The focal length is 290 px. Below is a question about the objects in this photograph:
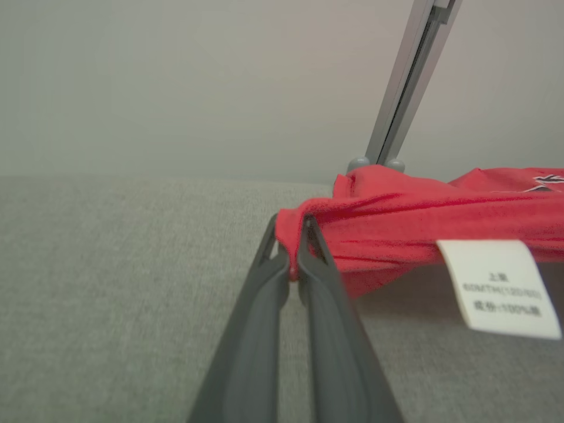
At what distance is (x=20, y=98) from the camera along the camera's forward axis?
1.455 feet

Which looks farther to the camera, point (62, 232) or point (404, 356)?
point (62, 232)

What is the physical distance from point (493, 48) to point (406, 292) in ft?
1.499

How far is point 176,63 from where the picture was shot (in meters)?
0.416

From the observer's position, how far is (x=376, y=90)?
44.6 centimetres

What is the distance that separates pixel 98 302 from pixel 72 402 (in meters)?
0.047

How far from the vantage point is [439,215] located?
0.355 ft

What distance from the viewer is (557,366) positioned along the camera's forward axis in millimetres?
132

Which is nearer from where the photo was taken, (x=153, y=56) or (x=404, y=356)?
(x=404, y=356)

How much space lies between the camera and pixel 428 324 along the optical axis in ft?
0.489

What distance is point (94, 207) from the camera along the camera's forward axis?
21.6 cm

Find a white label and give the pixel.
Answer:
(499, 288)

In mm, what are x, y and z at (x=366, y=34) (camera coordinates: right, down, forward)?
(121, -252, 393)

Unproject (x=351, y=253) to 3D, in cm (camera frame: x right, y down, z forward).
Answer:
(2.6, 1.6, 10.6)

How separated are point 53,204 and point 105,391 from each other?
0.517 feet

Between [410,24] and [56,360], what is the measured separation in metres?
0.505

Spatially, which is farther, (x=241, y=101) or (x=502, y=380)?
(x=241, y=101)

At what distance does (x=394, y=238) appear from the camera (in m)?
0.105
